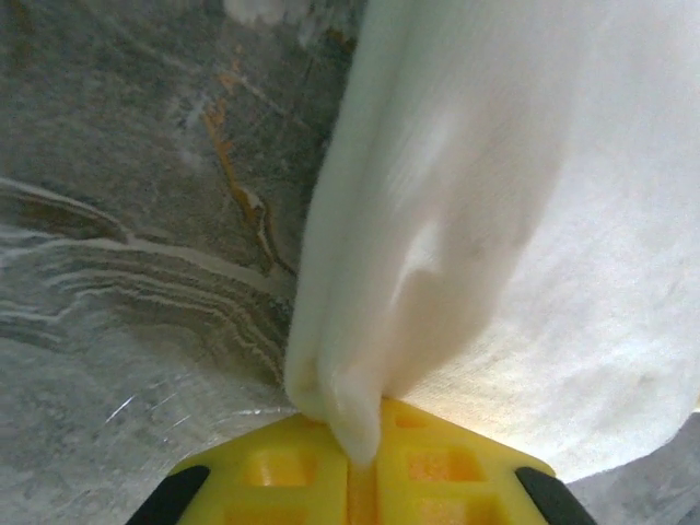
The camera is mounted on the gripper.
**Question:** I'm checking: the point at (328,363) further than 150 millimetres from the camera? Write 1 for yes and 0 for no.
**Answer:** 0

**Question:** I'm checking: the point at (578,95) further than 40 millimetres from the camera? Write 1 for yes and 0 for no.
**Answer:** 1

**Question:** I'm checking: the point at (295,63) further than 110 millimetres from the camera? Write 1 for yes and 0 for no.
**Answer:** 0

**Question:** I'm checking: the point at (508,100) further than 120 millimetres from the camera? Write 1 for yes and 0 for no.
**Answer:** 0

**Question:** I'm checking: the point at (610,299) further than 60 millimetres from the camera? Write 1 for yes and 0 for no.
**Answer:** 1

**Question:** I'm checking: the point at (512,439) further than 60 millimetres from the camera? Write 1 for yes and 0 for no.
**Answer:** 1

